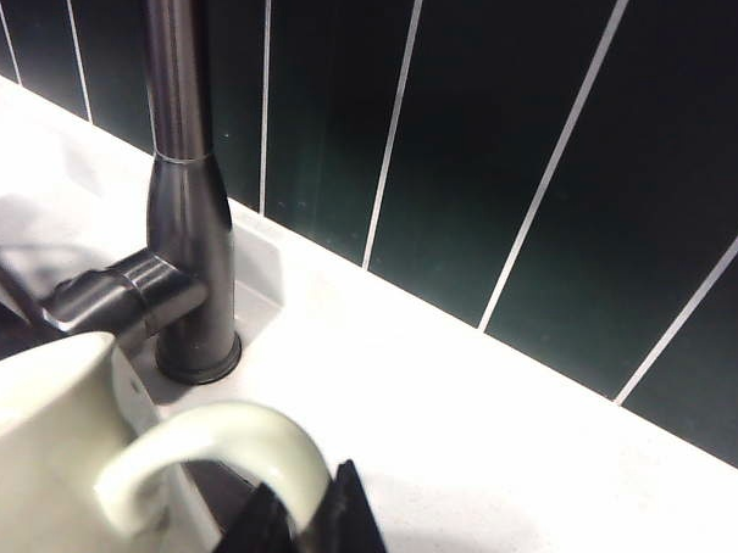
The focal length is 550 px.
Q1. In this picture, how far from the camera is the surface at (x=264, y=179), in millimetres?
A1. 330 millimetres

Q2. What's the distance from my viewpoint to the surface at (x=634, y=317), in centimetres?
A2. 25.7 centimetres

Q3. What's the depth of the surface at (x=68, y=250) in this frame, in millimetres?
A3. 383 millimetres

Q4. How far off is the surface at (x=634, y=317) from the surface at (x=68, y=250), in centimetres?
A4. 35.3 centimetres

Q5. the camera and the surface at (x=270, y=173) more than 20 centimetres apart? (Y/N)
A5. Y

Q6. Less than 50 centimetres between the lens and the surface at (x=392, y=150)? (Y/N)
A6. Y

